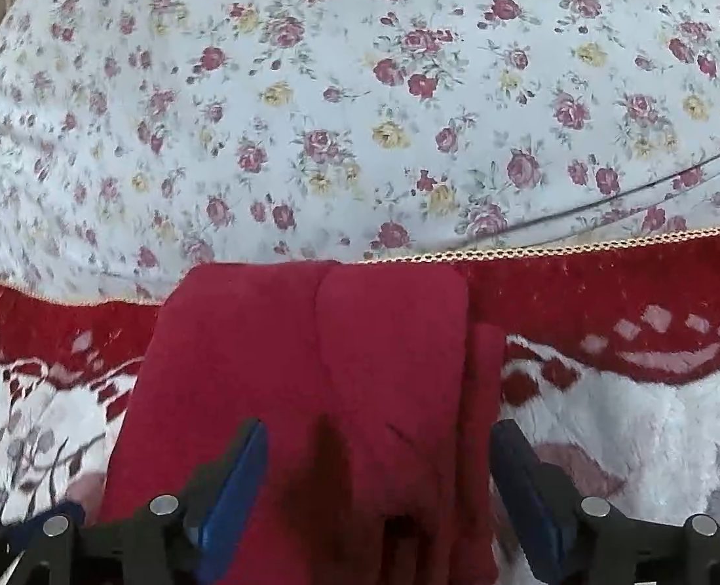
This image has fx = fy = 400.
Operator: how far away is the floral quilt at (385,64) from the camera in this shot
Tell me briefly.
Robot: Its depth is about 28.4 cm.
